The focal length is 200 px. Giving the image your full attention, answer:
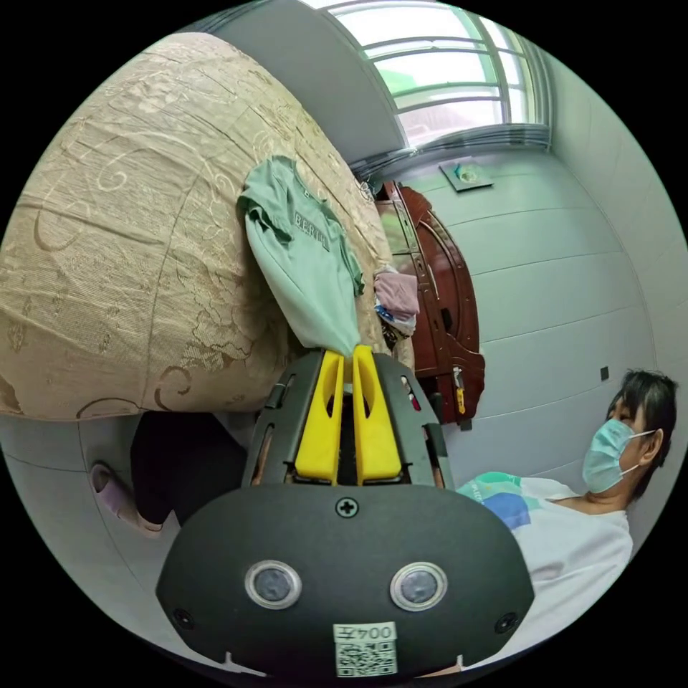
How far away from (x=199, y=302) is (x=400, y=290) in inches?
40.46

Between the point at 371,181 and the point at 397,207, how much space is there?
2.480 ft

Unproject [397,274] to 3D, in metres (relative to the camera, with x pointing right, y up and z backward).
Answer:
(0.298, 0.447, -1.123)

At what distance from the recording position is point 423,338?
1.353 meters

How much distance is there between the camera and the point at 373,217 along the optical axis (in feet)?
4.970

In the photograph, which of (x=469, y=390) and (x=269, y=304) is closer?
(x=269, y=304)

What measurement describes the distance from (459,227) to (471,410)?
1657mm

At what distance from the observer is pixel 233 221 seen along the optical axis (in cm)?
29.7

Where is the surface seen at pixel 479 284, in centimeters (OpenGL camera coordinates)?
(112.5, 55.6, -144.0)

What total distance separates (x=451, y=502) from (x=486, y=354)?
1.708m

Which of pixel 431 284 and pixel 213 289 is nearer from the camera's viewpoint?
pixel 213 289

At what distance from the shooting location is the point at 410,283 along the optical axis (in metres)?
1.113

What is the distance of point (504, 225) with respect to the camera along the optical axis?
1.333 meters

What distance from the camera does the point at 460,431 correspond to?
4.586 ft

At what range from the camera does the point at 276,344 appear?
34.8 cm

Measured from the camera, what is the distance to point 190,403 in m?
0.227

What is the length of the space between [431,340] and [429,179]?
2006 mm

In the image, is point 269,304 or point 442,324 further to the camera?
point 442,324

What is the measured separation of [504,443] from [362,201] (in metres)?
2.299

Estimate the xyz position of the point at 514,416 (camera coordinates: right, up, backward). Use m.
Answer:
(1.314, -0.519, -1.209)

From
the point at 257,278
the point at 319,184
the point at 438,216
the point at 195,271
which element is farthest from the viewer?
the point at 438,216

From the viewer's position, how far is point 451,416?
49.59 inches

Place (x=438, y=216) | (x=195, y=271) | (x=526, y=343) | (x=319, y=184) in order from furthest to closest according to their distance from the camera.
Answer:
(x=438, y=216), (x=526, y=343), (x=319, y=184), (x=195, y=271)
